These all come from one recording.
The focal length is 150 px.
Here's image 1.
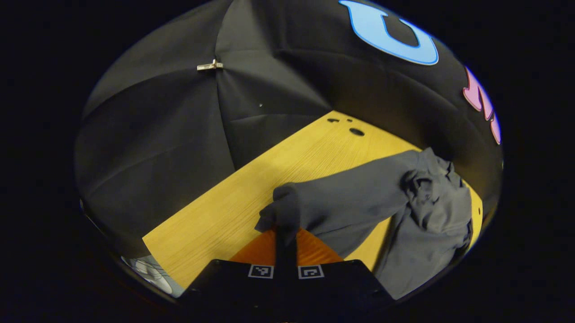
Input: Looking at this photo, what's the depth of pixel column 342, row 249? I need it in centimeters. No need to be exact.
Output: The depth of pixel column 342, row 249 is 16cm.
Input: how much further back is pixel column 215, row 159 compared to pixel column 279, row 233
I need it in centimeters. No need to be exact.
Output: Compared with pixel column 279, row 233, pixel column 215, row 159 is farther from the lens by 44cm.
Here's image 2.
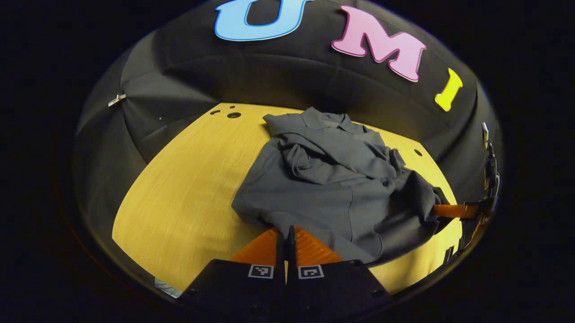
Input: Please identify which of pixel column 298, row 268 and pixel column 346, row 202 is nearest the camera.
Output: From the camera's viewpoint, the closer of pixel column 298, row 268 and pixel column 346, row 202 is pixel column 298, row 268.
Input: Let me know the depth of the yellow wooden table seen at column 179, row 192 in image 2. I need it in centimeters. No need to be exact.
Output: Seen from the camera, the yellow wooden table seen at column 179, row 192 in image 2 lies at a depth of 23cm.
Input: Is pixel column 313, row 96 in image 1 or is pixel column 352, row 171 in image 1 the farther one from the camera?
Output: For pixel column 313, row 96 in image 1 versus pixel column 352, row 171 in image 1, the deeper object is pixel column 313, row 96 in image 1.
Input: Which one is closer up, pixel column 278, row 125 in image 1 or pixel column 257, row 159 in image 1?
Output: The nearer to the camera, of pixel column 278, row 125 in image 1 and pixel column 257, row 159 in image 1, is pixel column 257, row 159 in image 1.
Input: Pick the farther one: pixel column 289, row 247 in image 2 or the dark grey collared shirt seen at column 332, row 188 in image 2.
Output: Comparing the dark grey collared shirt seen at column 332, row 188 in image 2 and pixel column 289, row 247 in image 2, the more distant object is the dark grey collared shirt seen at column 332, row 188 in image 2.
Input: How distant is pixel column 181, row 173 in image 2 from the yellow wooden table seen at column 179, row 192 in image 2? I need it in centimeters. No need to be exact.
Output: The distance from the yellow wooden table seen at column 179, row 192 in image 2 to pixel column 181, row 173 in image 2 is 6cm.
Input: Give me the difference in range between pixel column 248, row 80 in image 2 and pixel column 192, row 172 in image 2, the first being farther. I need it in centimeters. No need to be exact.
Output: Behind pixel column 192, row 172 in image 2, at a greater camera distance, sits pixel column 248, row 80 in image 2, by 16cm.
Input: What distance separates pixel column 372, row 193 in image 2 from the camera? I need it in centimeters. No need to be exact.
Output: From the lens, pixel column 372, row 193 in image 2 is about 24cm away.
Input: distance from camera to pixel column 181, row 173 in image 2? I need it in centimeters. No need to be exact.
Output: The depth at pixel column 181, row 173 in image 2 is 27cm.
